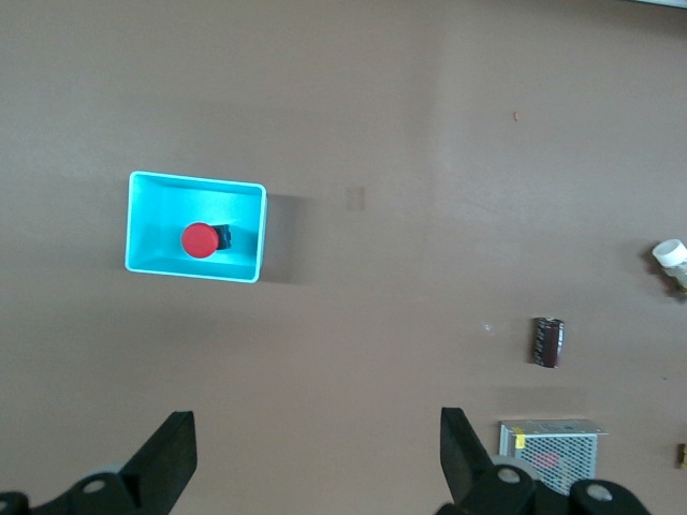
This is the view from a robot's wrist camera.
I'm trying to aim at the red button at (199, 238) — tell me the sideways and up/down shift. Answer in a sentence.
Answer:
The planar move that aligns the end effector with the red button at (199, 238) is 14.8 cm to the left and 6.3 cm up.
how far forward along the gripper's pointing direction is the red button at (199, 238) relative to the finger tips
Answer in a sentence.
Answer:
The forward distance from the fingertips along the gripper's pointing direction to the red button at (199, 238) is 28.6 cm.
